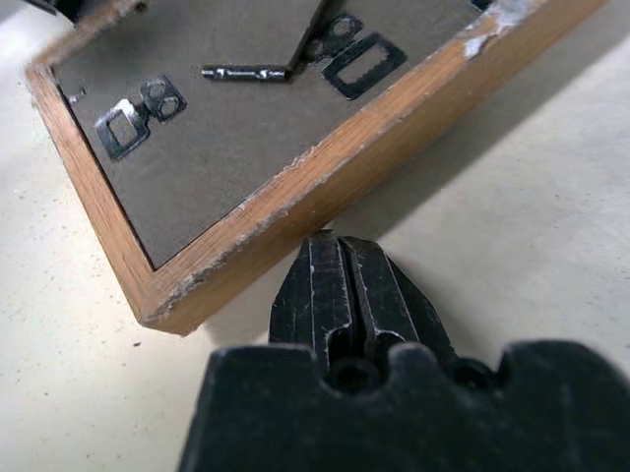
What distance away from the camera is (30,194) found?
16.5cm

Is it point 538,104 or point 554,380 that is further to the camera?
point 538,104

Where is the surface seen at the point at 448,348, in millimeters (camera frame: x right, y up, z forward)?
(23, -19, 65)

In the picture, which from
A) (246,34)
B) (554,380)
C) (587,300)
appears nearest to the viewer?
(554,380)

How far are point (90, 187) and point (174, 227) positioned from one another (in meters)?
0.04

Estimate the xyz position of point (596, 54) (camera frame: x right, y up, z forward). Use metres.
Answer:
(0.086, 0.055, 0.116)

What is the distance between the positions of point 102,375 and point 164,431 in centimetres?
2.9

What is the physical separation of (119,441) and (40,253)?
8.2 centimetres

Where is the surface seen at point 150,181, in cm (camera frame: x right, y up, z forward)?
(-5.1, 1.7, 12.2)

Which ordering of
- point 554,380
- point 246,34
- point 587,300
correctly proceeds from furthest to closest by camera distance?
point 246,34, point 587,300, point 554,380

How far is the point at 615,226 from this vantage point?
97 mm

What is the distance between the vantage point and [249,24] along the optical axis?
0.431 feet

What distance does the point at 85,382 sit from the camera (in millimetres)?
121

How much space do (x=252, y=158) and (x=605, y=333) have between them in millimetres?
99

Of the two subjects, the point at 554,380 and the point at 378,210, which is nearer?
the point at 554,380

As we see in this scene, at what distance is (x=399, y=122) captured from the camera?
104mm

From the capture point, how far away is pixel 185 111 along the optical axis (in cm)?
13.1

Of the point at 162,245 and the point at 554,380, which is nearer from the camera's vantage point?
the point at 554,380

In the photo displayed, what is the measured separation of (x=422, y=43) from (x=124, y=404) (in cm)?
13.6

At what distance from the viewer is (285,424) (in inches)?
1.89

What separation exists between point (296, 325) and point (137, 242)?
67 mm

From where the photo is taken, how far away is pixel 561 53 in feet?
0.39

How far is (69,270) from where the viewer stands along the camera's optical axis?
14.0cm
